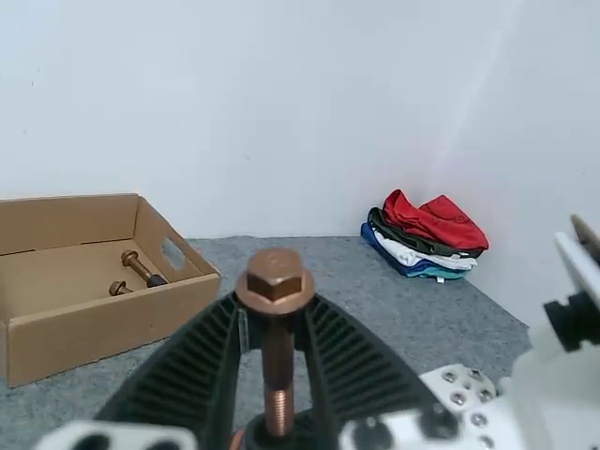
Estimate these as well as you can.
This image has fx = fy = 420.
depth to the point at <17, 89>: 16.5 in
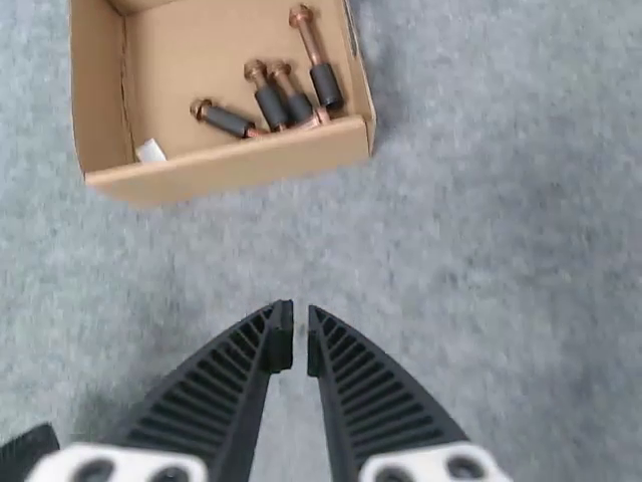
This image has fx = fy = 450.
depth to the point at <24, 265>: 13.9 in
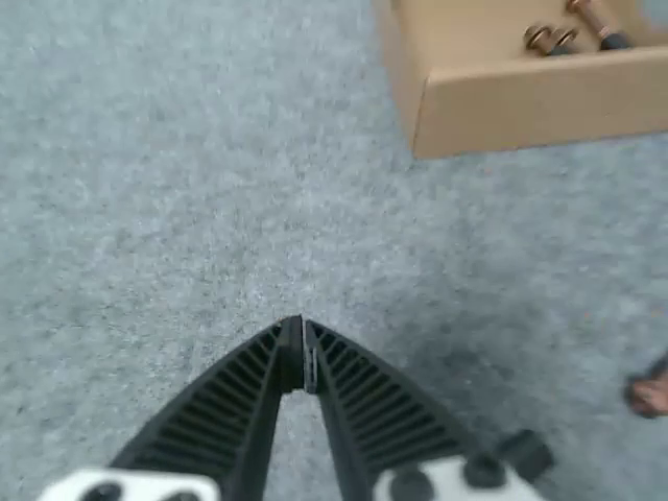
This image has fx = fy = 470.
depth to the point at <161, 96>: 13.2 in
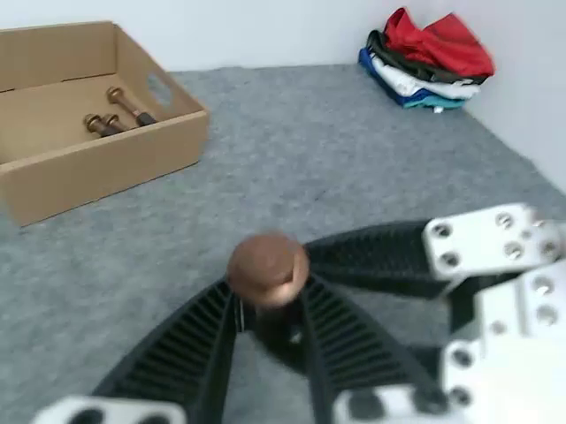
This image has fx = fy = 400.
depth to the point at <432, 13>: 28.7 in
